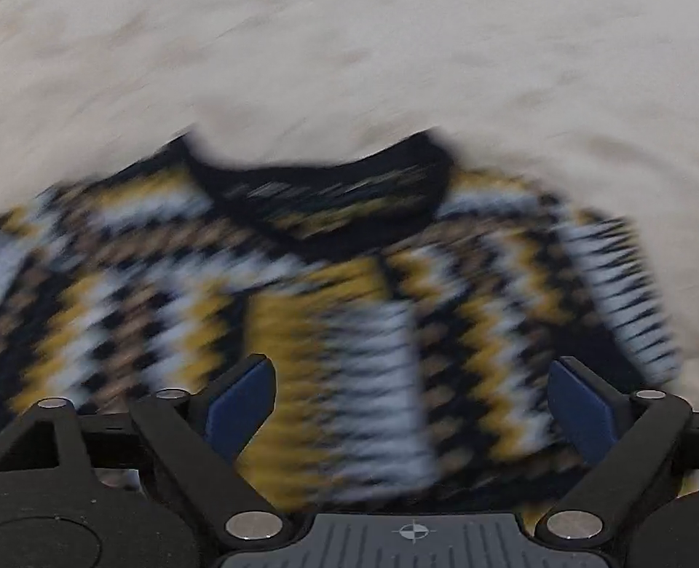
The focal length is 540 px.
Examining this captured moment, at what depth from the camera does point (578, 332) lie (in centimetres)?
26.9

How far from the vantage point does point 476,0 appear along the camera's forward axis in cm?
50.3

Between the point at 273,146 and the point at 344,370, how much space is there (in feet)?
0.502

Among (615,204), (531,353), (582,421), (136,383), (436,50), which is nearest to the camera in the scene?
(582,421)

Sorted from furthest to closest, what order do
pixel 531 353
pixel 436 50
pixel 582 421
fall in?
pixel 436 50 → pixel 531 353 → pixel 582 421

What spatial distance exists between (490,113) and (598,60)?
203 mm

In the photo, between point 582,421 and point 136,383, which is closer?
point 582,421

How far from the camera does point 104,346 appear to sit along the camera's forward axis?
8.93 inches

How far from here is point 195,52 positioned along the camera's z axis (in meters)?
0.366

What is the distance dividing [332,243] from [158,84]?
0.177 metres

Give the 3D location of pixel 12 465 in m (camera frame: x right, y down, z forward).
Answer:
(-0.060, 0.033, 0.078)

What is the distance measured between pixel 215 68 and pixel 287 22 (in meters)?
0.092

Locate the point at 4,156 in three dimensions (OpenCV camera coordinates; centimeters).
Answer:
(-21.8, -7.3, 28.0)

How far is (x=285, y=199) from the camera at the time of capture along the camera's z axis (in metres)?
0.300

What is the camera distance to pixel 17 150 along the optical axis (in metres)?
0.285

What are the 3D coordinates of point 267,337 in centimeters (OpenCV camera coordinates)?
(-3.8, 2.5, 24.7)

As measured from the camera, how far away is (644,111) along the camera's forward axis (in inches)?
16.82

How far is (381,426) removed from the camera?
0.754 ft

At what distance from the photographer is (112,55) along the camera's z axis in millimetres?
351

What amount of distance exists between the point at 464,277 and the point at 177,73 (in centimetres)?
24.5

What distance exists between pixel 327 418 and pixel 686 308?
23.5cm

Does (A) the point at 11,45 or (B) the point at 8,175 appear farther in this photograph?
(A) the point at 11,45

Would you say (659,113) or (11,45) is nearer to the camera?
(11,45)
